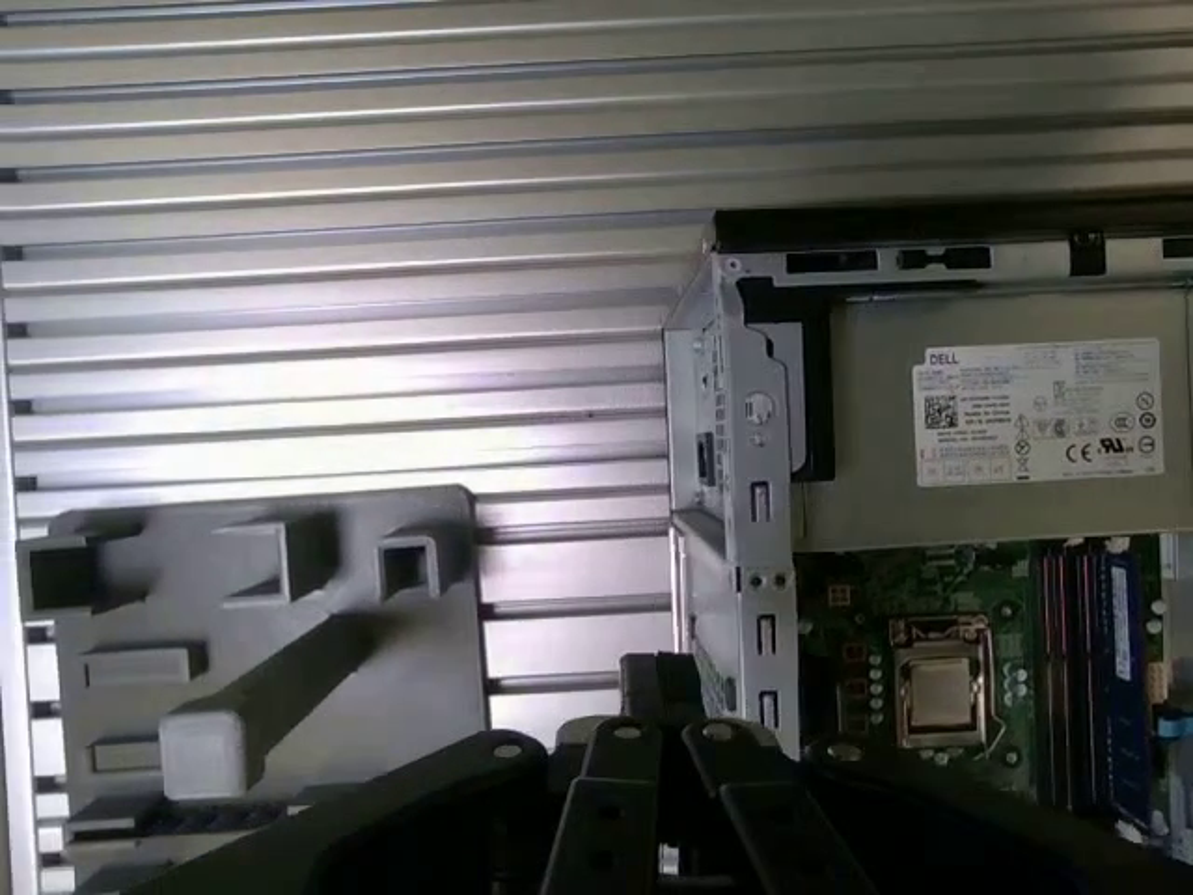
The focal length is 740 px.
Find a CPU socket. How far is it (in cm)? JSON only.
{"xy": [942, 651], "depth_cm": 36.8}
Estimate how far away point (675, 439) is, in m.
0.37
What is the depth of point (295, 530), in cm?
35.0
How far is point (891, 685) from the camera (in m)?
0.37
